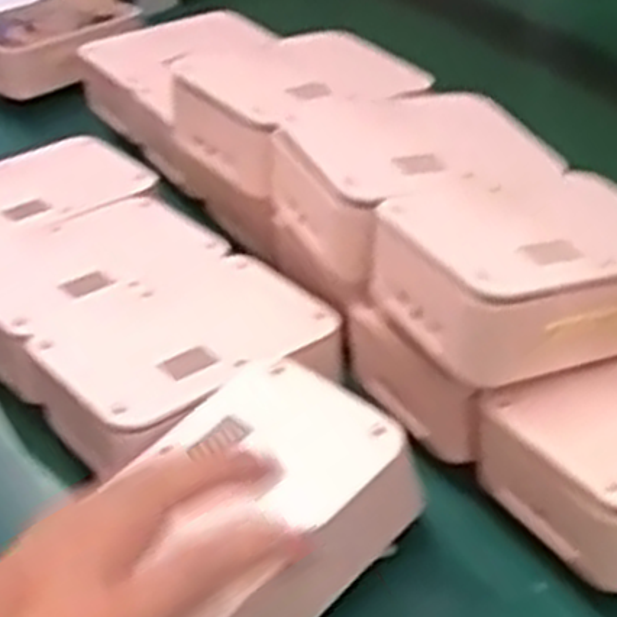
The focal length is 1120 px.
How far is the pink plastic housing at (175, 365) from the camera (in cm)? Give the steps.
Edges: (46, 419), (327, 304)
Actual size ≈ 15.3 cm
Apparent size = √((327 − 46)² + (419 − 304)²) = 304 px
Depth = focal length × actual size / apparent size = 1120 × 15.3 / 304 = 56.4 cm
